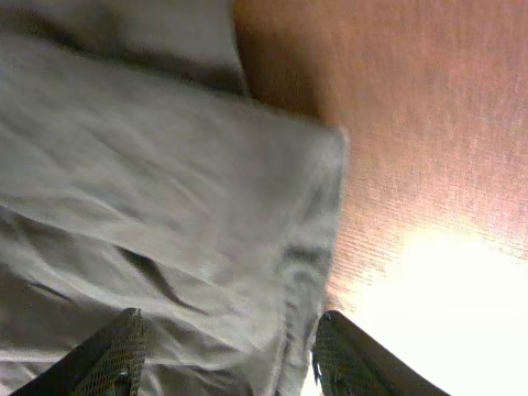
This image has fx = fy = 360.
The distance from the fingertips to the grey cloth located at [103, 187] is 118 millimeters.
